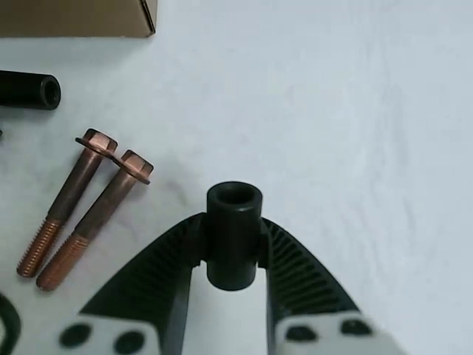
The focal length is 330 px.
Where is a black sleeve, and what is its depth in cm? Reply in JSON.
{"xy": [234, 211], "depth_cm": 11.5}
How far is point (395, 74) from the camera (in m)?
0.18
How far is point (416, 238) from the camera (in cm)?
16.5
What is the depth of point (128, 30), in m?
0.18
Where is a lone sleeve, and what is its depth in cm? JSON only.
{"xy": [29, 91], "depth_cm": 16.1}
